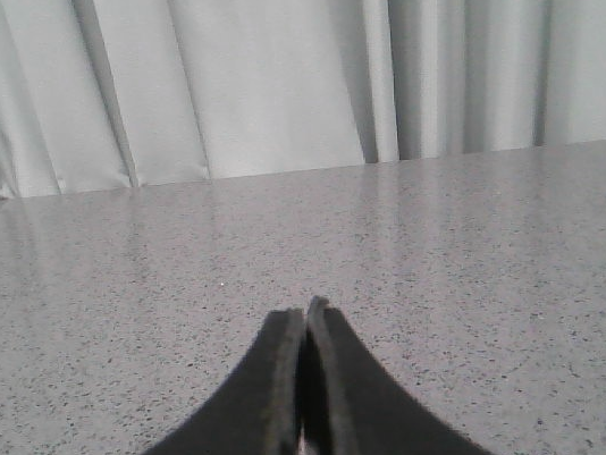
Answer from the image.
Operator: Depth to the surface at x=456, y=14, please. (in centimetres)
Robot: Somewhere near 66.9 cm.
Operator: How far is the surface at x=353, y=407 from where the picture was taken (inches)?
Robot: Approximately 3.0 in.
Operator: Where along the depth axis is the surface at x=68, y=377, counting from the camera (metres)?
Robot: 0.306 m or so.
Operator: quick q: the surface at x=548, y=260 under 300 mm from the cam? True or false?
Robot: False.
